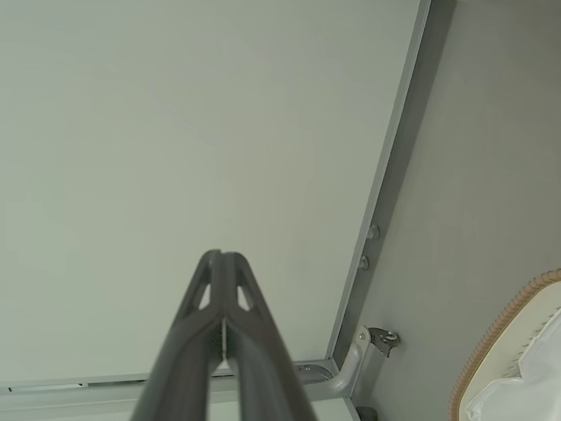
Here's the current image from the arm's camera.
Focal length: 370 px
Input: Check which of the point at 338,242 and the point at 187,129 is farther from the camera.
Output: The point at 338,242
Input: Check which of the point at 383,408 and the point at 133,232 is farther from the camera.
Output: The point at 383,408
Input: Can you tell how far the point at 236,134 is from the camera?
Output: 69.0 centimetres
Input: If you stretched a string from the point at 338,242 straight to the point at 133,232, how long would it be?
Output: 44.7 centimetres
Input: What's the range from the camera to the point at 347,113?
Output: 72.6 centimetres
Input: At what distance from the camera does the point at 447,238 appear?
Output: 72.9 centimetres
